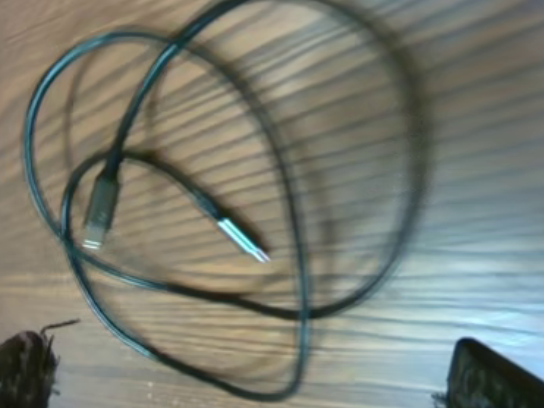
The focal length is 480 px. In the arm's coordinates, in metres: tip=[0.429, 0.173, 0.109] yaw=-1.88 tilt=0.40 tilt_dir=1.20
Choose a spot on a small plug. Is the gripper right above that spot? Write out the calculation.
Small plug: at (103, 204)
Going straight down, the gripper lands at: (370, 169)
Error right in the image ≈ -0.130 m
Error up in the image ≈ -0.035 m
Image right, in the arm's axes = (cos(yaw), sin(yaw)) = (cos(-1.88), sin(-1.88)) = (-0.304, -0.953)
Image up, in the arm's axes = (-sin(yaw), cos(yaw)) = (0.953, -0.304)
Move = error right × image right + error up × image up = -0.130 × (-0.304, -0.953) + (-0.035) × (0.953, -0.304) = (0.006, 0.135) m
Goal = tip + move = (0.429, 0.173) + (0.006, 0.135) = (0.435, 0.308) m
Distance to move = √(0.006² + 0.135²) = 0.135 m
Lined up (within 0.02 m)? 0.135 ≥ 0.02, so no
